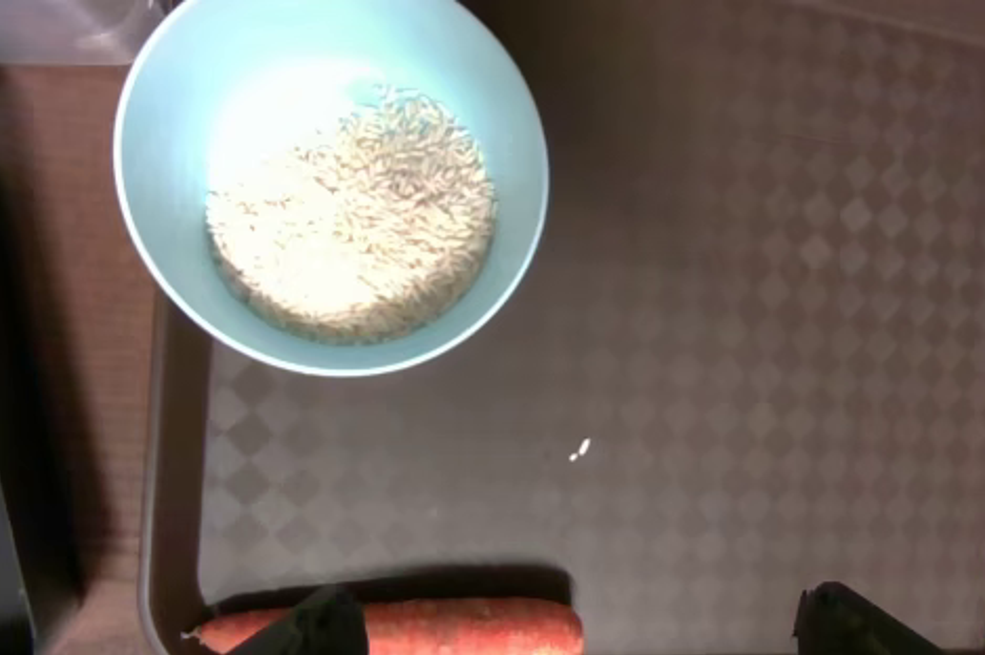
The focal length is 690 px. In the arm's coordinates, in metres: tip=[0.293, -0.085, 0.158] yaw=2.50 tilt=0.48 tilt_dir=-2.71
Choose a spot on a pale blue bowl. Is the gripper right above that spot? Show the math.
Pale blue bowl: at (250, 64)
Where the gripper would land: (466, 453)
Gap right in the image ~ -0.069 m
Gap up in the image ~ 0.128 m
Image right, in the arm's axes = (cos(yaw), sin(yaw)) = (cos(2.50), sin(2.50)) = (-0.801, 0.598)
Image up, in the arm's axes = (-sin(yaw), cos(yaw)) = (-0.598, -0.801)
Move = gap right * image right + gap up * image up = -0.069 * (-0.801, 0.598) + 0.128 * (-0.598, -0.801) = (-0.021, -0.144) m
Target = tip + move = (0.293, -0.085) + (-0.021, -0.144) = (0.272, -0.229) m
Length of the move = sqrt((-0.021)**2 + (-0.144)**2) = 0.146 m
Lined up (within 0.02 m)? 0.146 >= 0.02, so no
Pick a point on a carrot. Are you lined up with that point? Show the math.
Carrot: at (494, 639)
Where the gripper would land: (466, 453)
Gap right in the image ~ 0.008 m
Gap up in the image ~ -0.061 m
Image right, in the arm's axes = (cos(yaw), sin(yaw)) = (cos(2.50), sin(2.50)) = (-0.801, 0.598)
Image up, in the arm's axes = (-sin(yaw), cos(yaw)) = (-0.598, -0.801)
Move = gap right * image right + gap up * image up = 0.008 * (-0.801, 0.598) + (-0.061) * (-0.598, -0.801) = (0.030, 0.054) m
Target = tip + move = (0.293, -0.085) + (0.030, 0.054) = (0.323, -0.031) m
Length of the move = sqrt(0.030**2 + 0.054**2) = 0.062 m
Lined up (within 0.02 m)? 0.062 >= 0.02, so no
